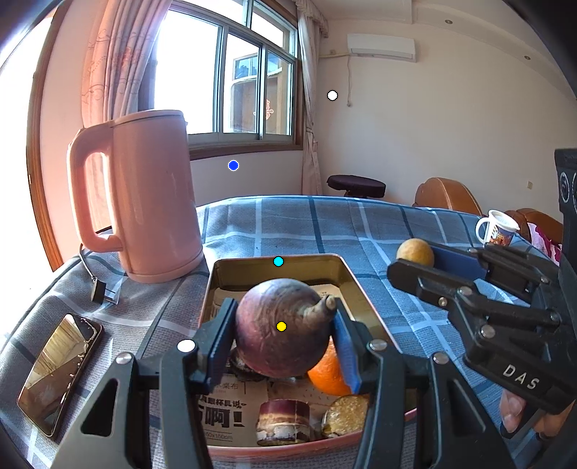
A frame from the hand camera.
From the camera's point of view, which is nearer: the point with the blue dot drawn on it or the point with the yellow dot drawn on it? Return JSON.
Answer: {"result": "point with the yellow dot drawn on it"}
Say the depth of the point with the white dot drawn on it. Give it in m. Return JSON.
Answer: {"result_m": 2.11}
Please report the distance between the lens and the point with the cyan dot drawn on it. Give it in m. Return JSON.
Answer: {"result_m": 0.26}
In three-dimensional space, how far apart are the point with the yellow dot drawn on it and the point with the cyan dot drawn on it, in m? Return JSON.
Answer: {"result_m": 0.17}
